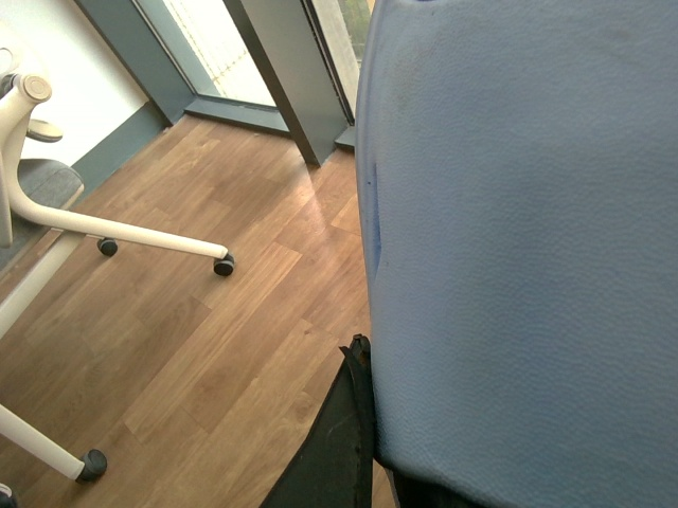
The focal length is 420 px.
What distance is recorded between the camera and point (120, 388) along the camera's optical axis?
0.893 m

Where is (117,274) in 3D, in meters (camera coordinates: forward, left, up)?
(1.152, 0.607, -0.040)

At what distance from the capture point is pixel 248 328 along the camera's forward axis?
2.907 ft

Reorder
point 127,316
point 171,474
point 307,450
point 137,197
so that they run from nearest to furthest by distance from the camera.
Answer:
point 307,450 → point 171,474 → point 127,316 → point 137,197

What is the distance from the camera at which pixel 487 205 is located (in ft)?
0.222

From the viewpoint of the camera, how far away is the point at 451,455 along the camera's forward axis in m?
0.064

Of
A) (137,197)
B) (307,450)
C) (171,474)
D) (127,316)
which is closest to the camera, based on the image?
(307,450)

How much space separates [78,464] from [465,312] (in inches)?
38.22

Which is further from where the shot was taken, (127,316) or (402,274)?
(127,316)

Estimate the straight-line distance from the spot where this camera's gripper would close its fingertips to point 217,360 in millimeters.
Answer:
819

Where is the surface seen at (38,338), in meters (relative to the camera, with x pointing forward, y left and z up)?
(1.076, 0.771, -0.201)

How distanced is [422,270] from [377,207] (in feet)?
0.048

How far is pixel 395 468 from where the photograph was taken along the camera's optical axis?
0.234 ft

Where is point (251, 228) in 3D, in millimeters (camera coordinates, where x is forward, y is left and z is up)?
(1102, 226, 83)

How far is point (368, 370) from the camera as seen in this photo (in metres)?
0.078

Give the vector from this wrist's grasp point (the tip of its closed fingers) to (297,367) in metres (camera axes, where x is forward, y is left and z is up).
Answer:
(0.684, 0.086, -0.179)

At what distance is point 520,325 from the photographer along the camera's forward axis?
0.215 ft

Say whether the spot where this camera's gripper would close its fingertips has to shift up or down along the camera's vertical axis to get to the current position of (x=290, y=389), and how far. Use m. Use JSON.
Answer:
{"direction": "down", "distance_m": 0.213}

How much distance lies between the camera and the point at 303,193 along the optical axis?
113.3 cm

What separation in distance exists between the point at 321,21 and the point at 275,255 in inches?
21.98

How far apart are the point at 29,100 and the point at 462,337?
732mm

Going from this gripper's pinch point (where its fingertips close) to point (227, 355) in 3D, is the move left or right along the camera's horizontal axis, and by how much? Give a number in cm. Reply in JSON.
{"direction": "left", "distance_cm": 23.6}

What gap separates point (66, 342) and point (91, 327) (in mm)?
70

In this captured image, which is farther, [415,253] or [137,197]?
[137,197]

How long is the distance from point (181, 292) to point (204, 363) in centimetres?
23.5

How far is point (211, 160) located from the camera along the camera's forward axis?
1398 millimetres

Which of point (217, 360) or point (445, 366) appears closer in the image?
point (445, 366)
